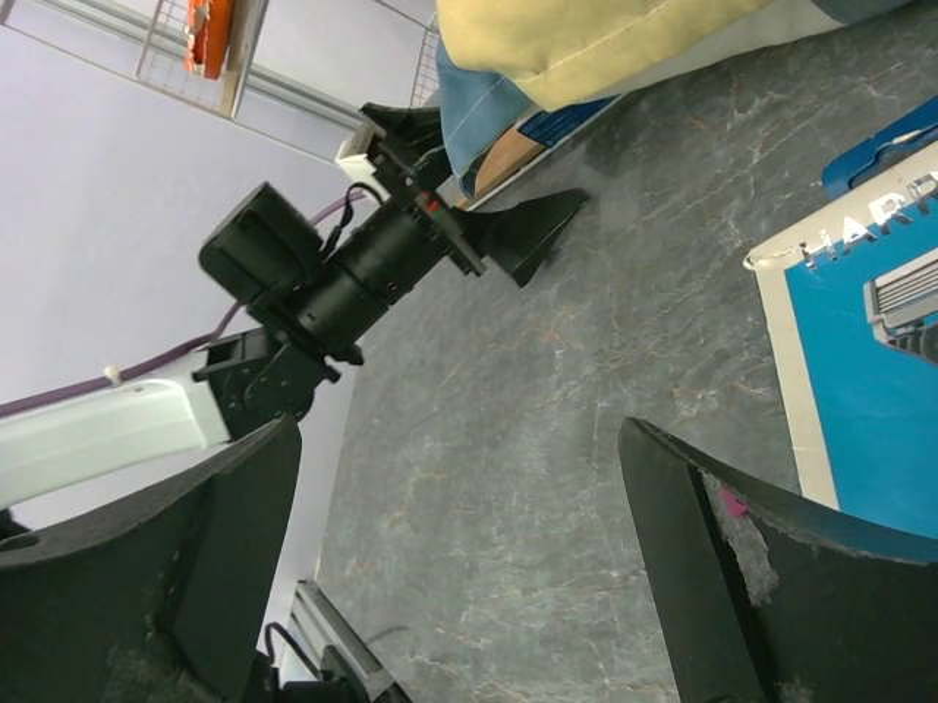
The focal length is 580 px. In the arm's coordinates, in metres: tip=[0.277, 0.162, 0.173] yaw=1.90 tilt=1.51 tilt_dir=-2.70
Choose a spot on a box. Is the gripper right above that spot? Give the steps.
Box: at (847, 279)
Going straight down, the gripper lands at: (826, 519)
Gap right in the picture ≈ 0.054 m
Gap up in the picture ≈ 0.064 m
Picture right, in the arm's axes = (cos(yaw), sin(yaw)) = (cos(1.90), sin(1.90)) = (-0.323, 0.946)
Picture up, in the arm's axes = (-sin(yaw), cos(yaw)) = (-0.946, -0.323)
Move = gap right × picture right + gap up × picture up = 0.054 × (-0.323, 0.946) + 0.064 × (-0.946, -0.323) = (-0.078, 0.030) m
Goal = tip + move = (0.277, 0.162) + (-0.078, 0.030) = (0.199, 0.192) m
Length of the move = √((-0.078)² + 0.030²) = 0.084 m
Lined up (within 0.02 m)? 0.084 ≥ 0.02, so no
